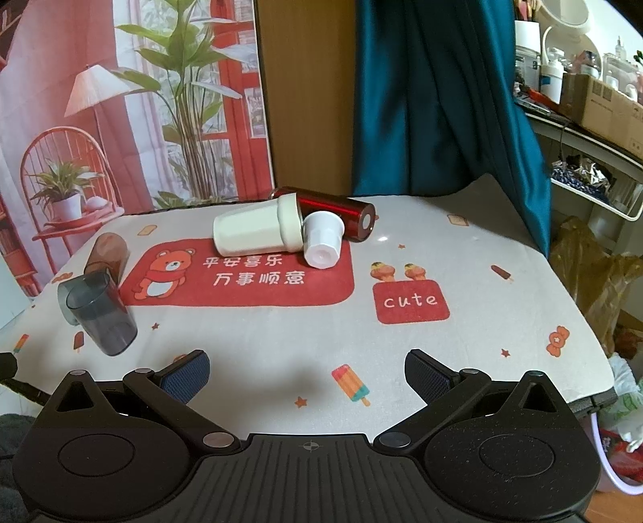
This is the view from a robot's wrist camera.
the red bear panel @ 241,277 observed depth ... 43 cm
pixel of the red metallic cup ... 341,211
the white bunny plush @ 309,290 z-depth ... white bunny plush not visible
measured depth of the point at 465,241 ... 46 cm
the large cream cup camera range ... 42 cm
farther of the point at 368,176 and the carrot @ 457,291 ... not found
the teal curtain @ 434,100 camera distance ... 42 cm
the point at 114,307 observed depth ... 31 cm
